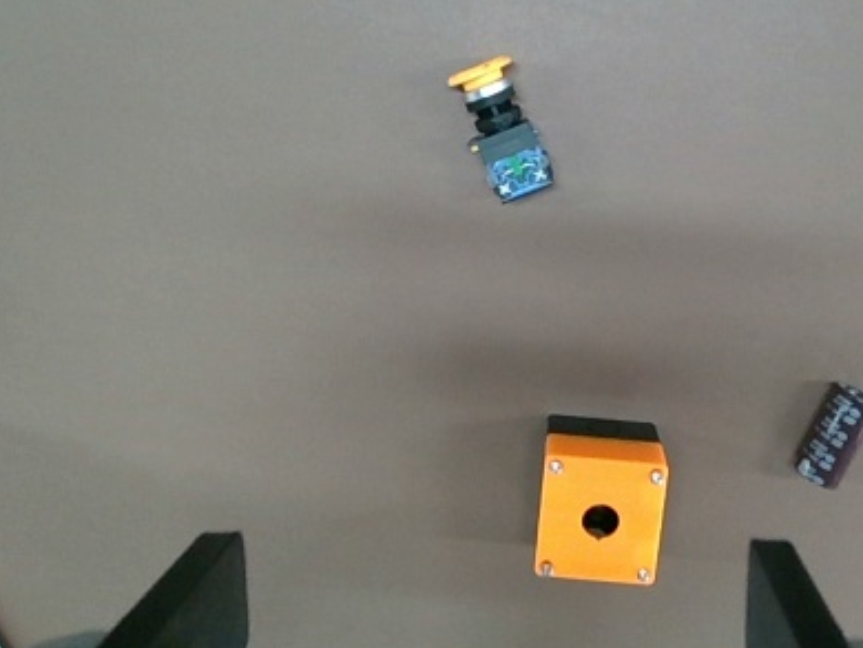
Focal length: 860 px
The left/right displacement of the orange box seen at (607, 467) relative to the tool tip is four centimetres to the right.
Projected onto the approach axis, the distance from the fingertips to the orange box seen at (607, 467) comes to thirty-two centimetres.
